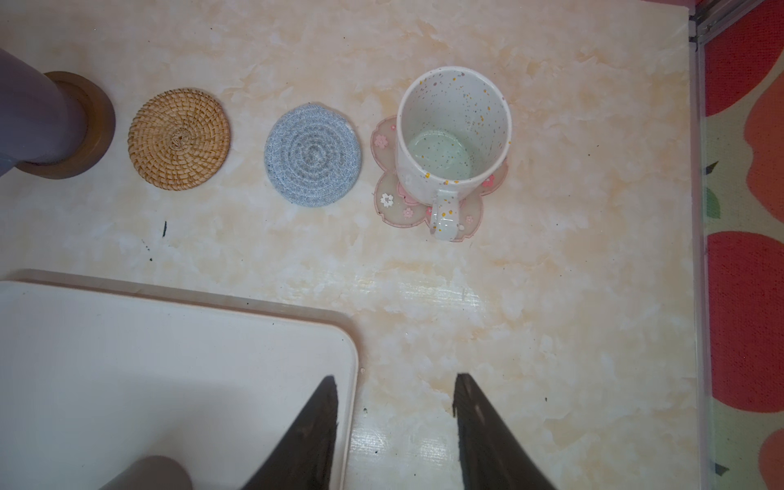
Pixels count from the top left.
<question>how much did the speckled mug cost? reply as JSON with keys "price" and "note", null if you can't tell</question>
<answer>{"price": null, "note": "can't tell the price from the photo"}</answer>
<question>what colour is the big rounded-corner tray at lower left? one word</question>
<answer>White</answer>
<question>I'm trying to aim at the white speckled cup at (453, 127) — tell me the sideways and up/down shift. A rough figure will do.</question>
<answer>right by 64 mm, then up by 52 mm</answer>
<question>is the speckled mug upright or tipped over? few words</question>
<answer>Upright, on a coaster</answer>
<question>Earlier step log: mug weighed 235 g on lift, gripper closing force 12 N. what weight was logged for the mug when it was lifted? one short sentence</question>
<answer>The mug was logged at 235 g.</answer>
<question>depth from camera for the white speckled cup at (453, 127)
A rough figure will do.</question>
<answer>288 mm</answer>
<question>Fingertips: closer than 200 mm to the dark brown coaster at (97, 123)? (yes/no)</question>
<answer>no</answer>
